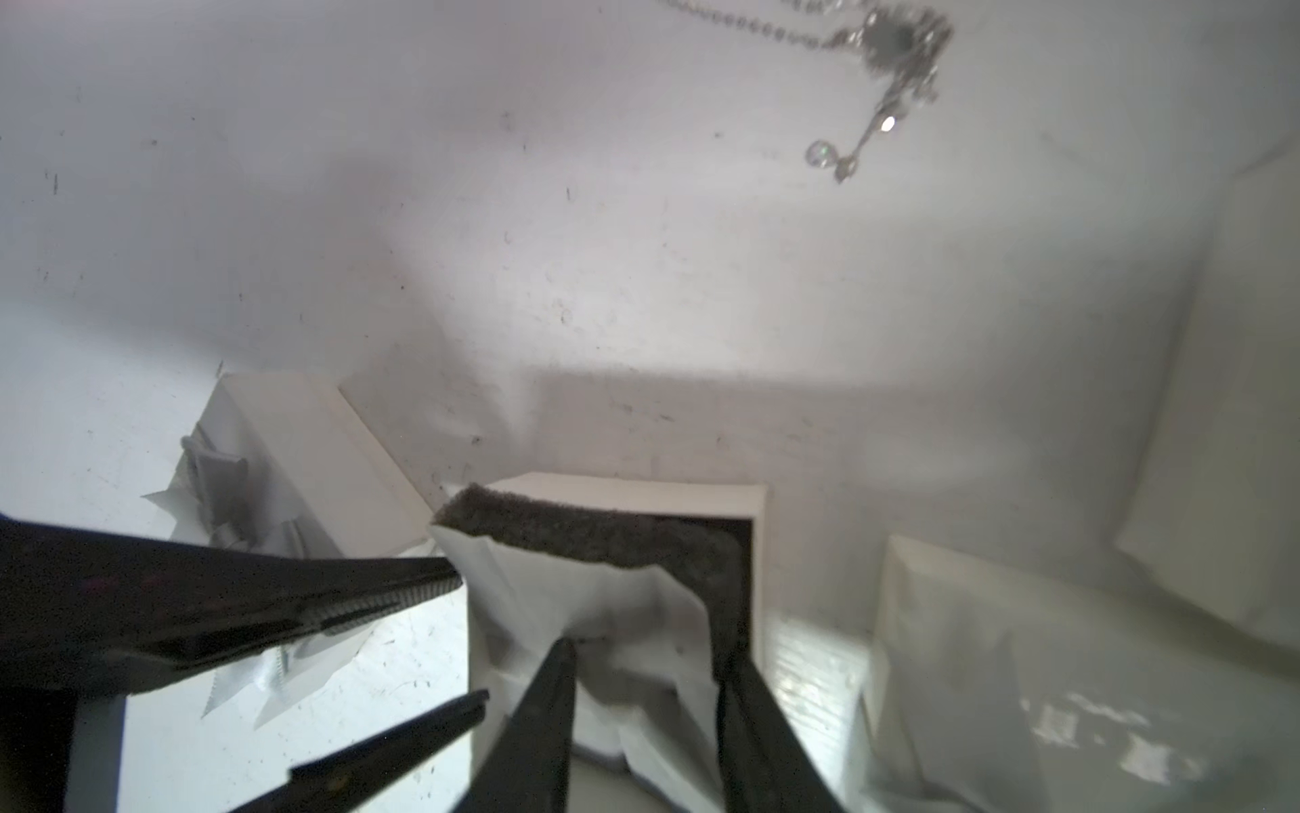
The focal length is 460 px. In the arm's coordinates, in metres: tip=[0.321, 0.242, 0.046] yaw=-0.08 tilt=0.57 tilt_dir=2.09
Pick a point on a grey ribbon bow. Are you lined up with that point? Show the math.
Grey ribbon bow: pixel (224, 491)
Where the gripper would land: (649, 662)
Offset right in the image ~ -0.126 m
Offset up in the image ~ 0.026 m
Image right, in the arm's axes = (cos(yaw), sin(yaw)) = (cos(-0.08), sin(-0.08)) = (0.997, -0.080)
Image up, in the arm's axes = (-sin(yaw), cos(yaw)) = (0.080, 0.997)
Move = offset right * image right + offset up * image up = -0.126 * (0.997, -0.080) + 0.026 * (0.080, 0.997) = (-0.124, 0.036) m
Goal = tip + move = (0.321, 0.242) + (-0.124, 0.036) = (0.197, 0.278) m
Distance to move = sqrt((-0.124)**2 + 0.036**2) = 0.129 m
Lined up (within 0.02 m)? 0.129 >= 0.02, so no
